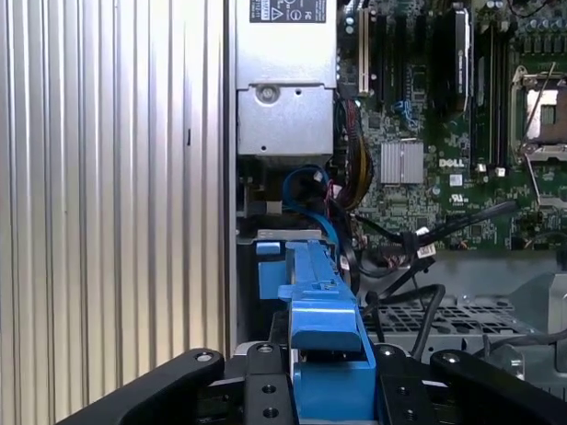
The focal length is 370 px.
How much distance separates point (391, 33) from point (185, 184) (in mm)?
272

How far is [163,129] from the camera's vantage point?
1.339 ft

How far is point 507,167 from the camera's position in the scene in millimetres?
363

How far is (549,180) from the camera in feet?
1.238

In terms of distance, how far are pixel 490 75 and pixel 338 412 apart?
1.241 ft

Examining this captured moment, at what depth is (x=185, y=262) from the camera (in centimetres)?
41.4

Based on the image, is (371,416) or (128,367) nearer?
(371,416)

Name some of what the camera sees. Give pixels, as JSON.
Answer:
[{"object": "blue wire", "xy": [308, 182]}]

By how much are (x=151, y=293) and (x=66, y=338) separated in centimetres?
11.4

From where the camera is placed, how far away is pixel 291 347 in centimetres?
10.7

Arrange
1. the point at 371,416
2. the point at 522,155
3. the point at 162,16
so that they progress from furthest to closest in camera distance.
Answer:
the point at 162,16 → the point at 522,155 → the point at 371,416

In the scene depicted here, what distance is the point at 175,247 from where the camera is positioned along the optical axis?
413 mm

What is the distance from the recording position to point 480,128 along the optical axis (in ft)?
1.188

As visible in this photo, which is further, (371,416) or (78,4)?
(78,4)

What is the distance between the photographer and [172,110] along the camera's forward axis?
1.342ft

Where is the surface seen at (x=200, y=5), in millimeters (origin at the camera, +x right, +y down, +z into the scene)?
(-93, -232, 404)

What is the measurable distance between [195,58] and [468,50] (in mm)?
276

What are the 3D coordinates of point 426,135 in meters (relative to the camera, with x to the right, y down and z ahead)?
(0.149, -0.080, 0.377)
